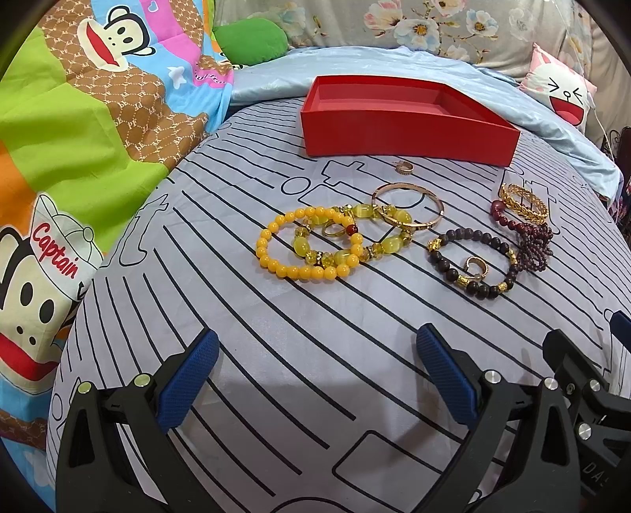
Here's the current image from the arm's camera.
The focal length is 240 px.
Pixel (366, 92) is 15 mm above the work surface.
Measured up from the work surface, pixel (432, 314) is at 0 mm.
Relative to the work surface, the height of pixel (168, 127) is 31 mm.
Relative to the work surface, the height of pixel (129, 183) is 16 mm.
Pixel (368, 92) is 15 mm above the work surface.
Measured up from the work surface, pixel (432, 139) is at 26 mm.
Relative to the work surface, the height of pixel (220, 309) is 0 mm.
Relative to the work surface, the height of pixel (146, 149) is 26 mm.
